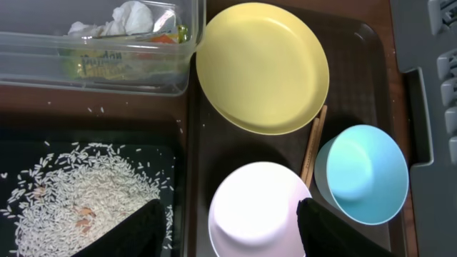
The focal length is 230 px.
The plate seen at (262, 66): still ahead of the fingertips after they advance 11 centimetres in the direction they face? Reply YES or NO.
YES
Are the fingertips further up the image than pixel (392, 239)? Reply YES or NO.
YES.
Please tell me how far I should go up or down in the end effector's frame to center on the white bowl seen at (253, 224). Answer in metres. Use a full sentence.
The up/down move of the end effector in its own frame that lines it up with the white bowl seen at (253, 224) is 0.157 metres down.
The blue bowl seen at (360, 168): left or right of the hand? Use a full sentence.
In the photo, the blue bowl seen at (360, 168) is found to the right of the gripper.
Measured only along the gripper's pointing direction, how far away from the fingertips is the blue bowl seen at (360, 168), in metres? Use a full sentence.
The gripper's remaining advance to be level with the blue bowl seen at (360, 168) is 0.198 metres.
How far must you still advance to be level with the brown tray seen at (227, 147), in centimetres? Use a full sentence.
Only counting the approach direction, the brown tray seen at (227, 147) is forward of the fingertip plane by 18.2 centimetres.
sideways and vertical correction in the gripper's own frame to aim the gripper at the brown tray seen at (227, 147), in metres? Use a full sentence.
To center the brown tray seen at (227, 147) on the tool axis, the gripper moves 0.003 metres to the left and 0.078 metres down.
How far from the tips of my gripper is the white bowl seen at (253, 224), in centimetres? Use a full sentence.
The white bowl seen at (253, 224) sits 20.7 centimetres from the gripper's fingertips.
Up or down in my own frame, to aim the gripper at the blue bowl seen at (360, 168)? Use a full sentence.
For pointing at the blue bowl seen at (360, 168), the required vertical shift in the tool frame is down.
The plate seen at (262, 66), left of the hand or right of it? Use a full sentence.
Relative to my fingers, the plate seen at (262, 66) is on my right.
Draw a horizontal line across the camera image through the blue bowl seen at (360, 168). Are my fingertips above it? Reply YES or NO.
NO.
